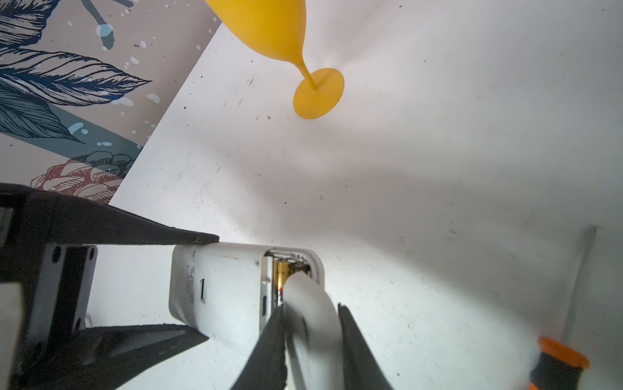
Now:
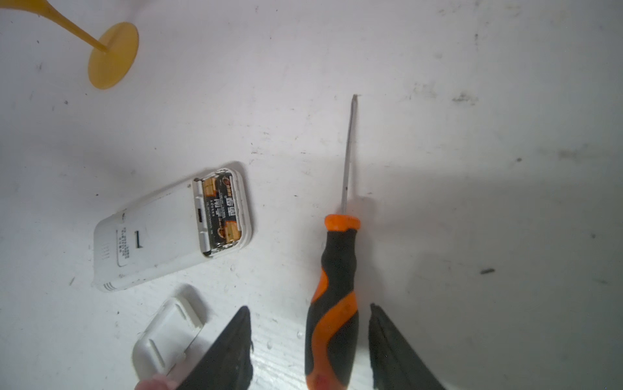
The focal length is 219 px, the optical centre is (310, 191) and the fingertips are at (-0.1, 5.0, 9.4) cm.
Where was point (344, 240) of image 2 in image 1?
[562, 374]
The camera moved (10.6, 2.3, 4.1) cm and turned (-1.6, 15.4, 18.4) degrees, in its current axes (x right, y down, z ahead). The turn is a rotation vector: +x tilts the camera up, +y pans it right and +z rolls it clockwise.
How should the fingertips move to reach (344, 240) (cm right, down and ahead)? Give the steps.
Match in image 1: (562, 374)
Lens distortion: small
Corrected for the turn = (562, 374) rotated by (1.6, -15.4, -18.4) degrees = (483, 265)
Disparity in x = 483 - 344 = 139 px
Pixels from centre = 483 - 310 = 173 px
Depth = (focal length * move right - pixels from centre * move ahead) / disparity = (219 * 10.6 - 173 * 4.1) / 139 = (2321.4 - 709.3) / 139 = 1612.1 / 139 = 11.6 cm
Right of the camera ~ 1.8 cm
Down from the camera ~ 2.4 cm
From the fingertips = (right, down, depth) - fingertips = (1.8, 2.4, 11.6) - (-0.1, 5.0, 9.4) = (1.9, -2.6, 2.2) cm
Would closing now pinch that exact spot? no
